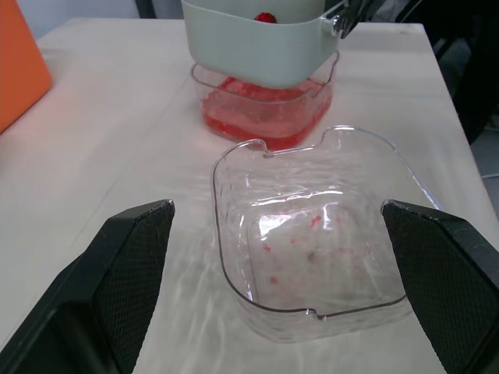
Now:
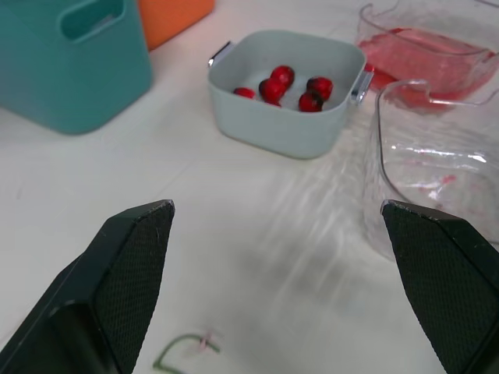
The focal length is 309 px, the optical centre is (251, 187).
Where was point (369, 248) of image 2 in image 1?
[252, 334]
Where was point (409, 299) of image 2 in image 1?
on the gripper
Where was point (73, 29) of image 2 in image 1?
out of view
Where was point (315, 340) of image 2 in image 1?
out of view
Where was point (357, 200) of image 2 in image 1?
[231, 277]
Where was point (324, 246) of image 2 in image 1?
[205, 350]
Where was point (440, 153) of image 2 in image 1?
[303, 194]
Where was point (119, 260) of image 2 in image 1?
on the gripper
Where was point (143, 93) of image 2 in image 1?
out of view
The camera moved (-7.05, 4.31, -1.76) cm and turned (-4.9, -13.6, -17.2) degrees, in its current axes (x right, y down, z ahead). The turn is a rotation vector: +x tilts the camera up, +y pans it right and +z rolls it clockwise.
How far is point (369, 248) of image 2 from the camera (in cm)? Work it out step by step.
Same point in image 1: (252, 334)
Lens distortion: small
Corrected for the turn = (252, 334) rotated by (4.9, 13.6, 17.2) degrees = (285, 309)
Shift in x = 285 - 369 = -84 px
Pixels from centre = 285 - 251 = 34 px
Depth = (focal length * move right - pixels from centre * move ahead) / shift = (309 * (-7.05) - 34 * (-1.76)) / (-84) = (-2178.45 - (-59.84)) / (-84) = -2118.61 / (-84) = 25.2 cm
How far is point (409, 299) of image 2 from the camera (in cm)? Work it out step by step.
Same point in image 1: it moves with the camera, so can't triangulate
Depth by eye ~ 8.5 cm
